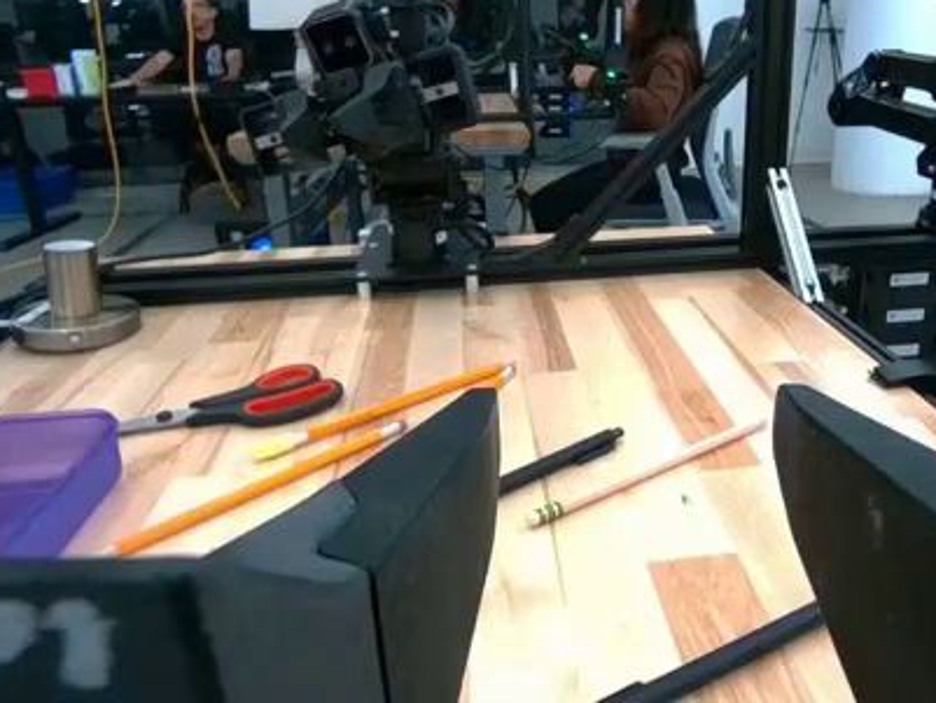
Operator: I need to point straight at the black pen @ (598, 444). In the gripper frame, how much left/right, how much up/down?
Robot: You'd move 4 mm to the right and 197 mm down.
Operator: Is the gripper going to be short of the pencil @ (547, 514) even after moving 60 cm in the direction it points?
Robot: no
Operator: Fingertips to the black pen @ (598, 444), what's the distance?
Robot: 372 mm in a straight line.
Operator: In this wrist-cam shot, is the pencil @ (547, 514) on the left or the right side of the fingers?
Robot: Easy: left.
